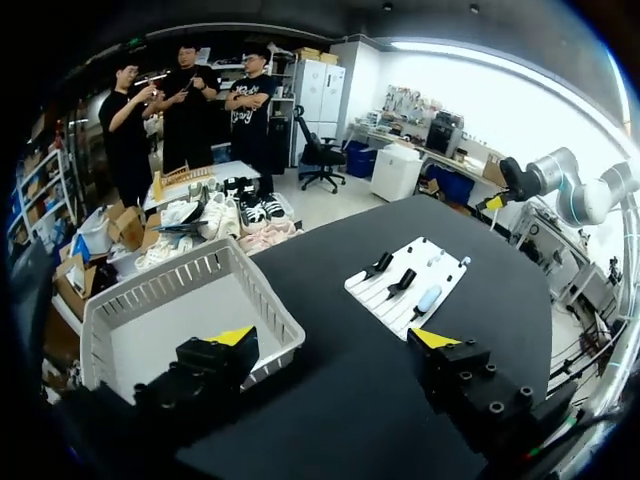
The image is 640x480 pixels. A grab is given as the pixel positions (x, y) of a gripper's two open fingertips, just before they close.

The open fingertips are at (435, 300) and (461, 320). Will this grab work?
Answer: No

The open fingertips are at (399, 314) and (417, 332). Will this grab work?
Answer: No

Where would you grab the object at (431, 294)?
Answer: [[415, 297], [434, 312]]

